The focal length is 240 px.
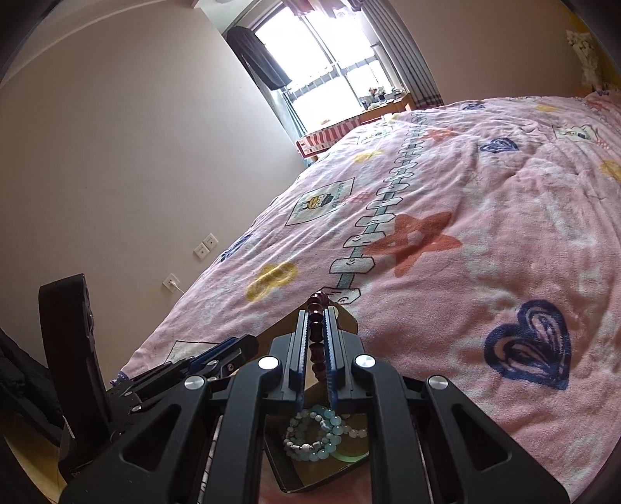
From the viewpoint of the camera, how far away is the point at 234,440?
4.3 cm

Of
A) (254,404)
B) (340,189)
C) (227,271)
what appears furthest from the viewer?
(340,189)

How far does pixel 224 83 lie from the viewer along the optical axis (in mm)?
1455

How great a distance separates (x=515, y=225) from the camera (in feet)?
0.899

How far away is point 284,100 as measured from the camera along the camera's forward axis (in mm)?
2542

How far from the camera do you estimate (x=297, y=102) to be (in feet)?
8.535

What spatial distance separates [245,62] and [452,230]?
251.3cm

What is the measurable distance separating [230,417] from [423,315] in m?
0.268

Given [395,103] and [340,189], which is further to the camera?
[395,103]

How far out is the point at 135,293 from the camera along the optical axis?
1143mm

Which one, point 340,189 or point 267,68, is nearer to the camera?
point 340,189

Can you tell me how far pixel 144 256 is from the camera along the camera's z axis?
118.8 cm

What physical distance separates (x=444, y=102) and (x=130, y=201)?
7.444ft

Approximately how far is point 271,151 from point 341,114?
1.184 meters

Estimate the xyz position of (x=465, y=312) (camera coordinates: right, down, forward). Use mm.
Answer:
(182, 68, 236)

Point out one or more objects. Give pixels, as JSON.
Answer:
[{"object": "blue heart", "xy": [529, 345]}]

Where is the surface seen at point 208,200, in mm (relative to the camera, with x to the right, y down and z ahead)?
(-709, -375, 1485)

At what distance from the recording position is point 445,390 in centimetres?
5.8
